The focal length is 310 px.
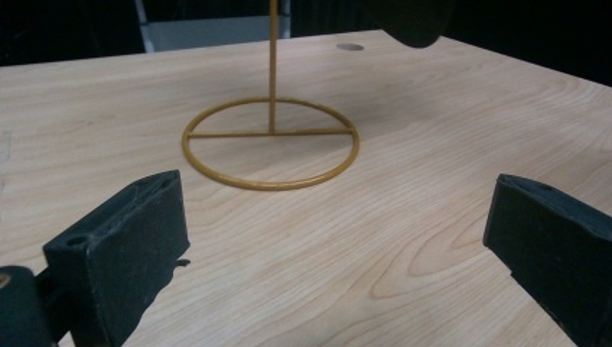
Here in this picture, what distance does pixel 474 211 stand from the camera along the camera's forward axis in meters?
0.225

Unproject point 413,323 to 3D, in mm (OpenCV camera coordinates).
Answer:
(54, 75, 156)

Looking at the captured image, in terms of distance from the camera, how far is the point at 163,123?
0.303m

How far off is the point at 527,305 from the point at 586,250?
0.133 meters

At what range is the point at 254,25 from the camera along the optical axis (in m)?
1.784

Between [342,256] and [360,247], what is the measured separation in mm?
13

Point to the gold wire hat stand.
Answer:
(270, 136)

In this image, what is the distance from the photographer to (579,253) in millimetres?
65

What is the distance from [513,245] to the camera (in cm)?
8.2

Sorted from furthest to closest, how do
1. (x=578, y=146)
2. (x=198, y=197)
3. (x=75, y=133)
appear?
(x=578, y=146) > (x=75, y=133) > (x=198, y=197)

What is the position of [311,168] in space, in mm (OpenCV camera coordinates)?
(4, -4, 256)

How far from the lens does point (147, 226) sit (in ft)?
0.234

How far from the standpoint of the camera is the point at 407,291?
170 millimetres

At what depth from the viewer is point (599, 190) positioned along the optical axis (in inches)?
10.06

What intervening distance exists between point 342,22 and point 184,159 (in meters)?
2.577

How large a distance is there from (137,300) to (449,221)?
0.659 feet

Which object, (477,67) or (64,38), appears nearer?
(477,67)

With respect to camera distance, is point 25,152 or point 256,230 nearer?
point 256,230
